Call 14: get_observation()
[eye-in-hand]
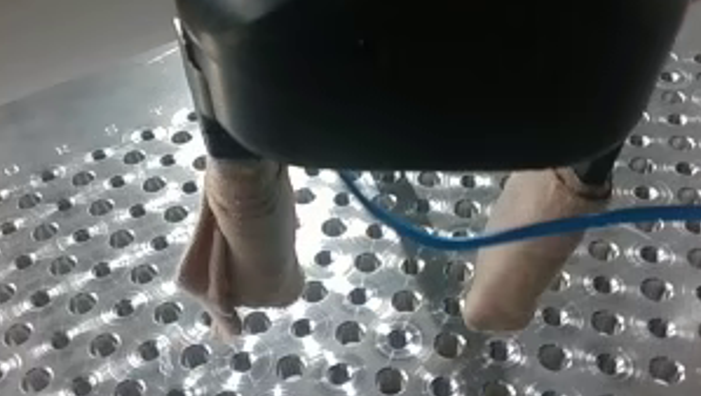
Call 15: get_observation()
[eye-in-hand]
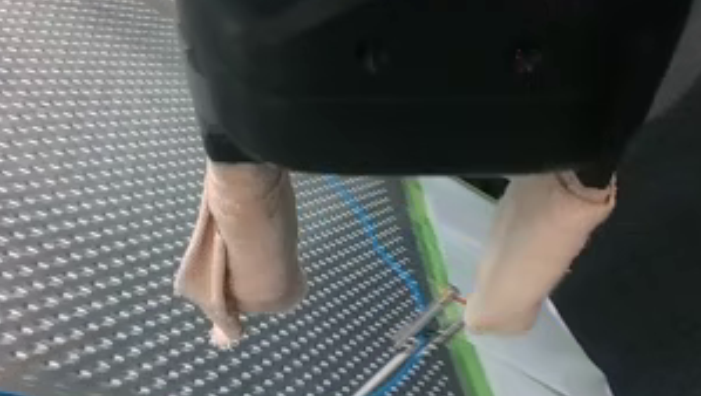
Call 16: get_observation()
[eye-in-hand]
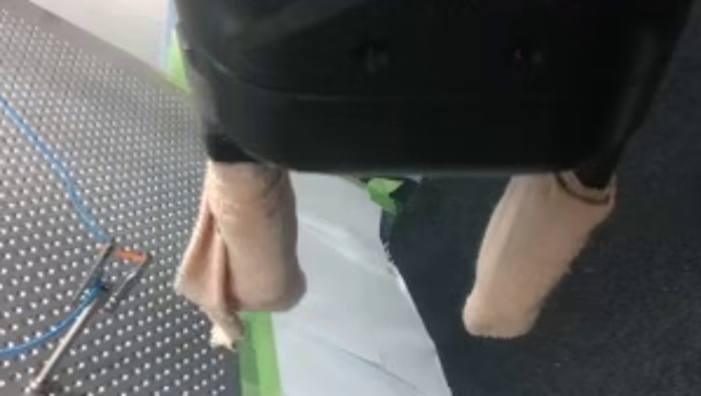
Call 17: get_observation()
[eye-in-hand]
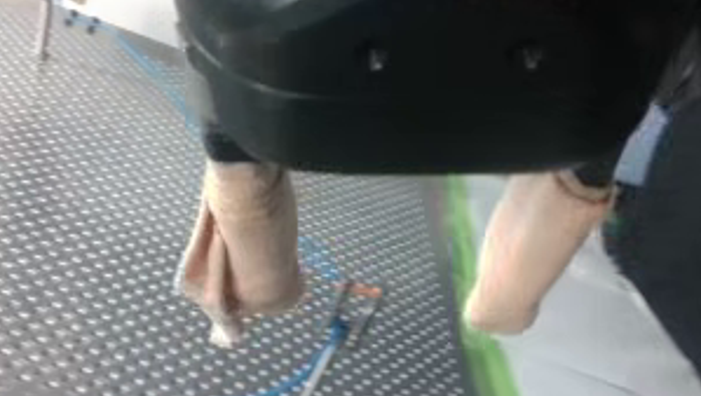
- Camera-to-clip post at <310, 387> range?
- 551 mm.
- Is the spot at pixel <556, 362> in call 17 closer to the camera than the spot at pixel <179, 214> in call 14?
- No.
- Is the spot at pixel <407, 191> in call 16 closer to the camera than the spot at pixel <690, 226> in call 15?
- No.
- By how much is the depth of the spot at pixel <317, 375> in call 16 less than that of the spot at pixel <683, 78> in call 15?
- 297 mm.
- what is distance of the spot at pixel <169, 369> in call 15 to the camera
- 489 mm.
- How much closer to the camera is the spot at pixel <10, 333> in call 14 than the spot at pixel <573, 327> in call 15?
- 873 mm.
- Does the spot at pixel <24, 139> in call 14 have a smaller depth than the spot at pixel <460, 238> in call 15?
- Yes.
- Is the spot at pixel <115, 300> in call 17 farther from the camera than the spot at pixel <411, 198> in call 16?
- No.
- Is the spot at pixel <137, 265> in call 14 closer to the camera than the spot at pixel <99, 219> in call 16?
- Yes.
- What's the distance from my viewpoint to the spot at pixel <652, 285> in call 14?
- 207 mm.
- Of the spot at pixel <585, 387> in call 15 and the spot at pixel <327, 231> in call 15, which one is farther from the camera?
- The spot at pixel <585, 387> in call 15.
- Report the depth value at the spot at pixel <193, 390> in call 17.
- 573 mm.
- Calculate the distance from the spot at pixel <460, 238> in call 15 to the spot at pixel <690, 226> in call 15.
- 325 mm.
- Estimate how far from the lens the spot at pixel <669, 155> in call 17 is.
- 1049 mm.
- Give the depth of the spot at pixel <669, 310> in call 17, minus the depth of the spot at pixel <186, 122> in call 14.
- 718 mm.
